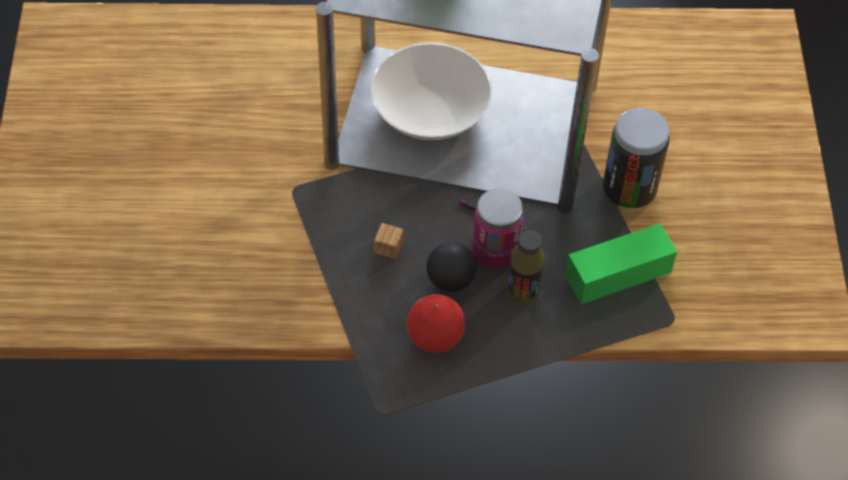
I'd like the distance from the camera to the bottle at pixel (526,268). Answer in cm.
~200 centimetres

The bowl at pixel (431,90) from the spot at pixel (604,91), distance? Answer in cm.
~25 centimetres

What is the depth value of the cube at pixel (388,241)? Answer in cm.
~209 centimetres

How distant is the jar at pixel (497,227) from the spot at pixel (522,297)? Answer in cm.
~10 centimetres

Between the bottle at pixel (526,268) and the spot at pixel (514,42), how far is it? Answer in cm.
~29 centimetres

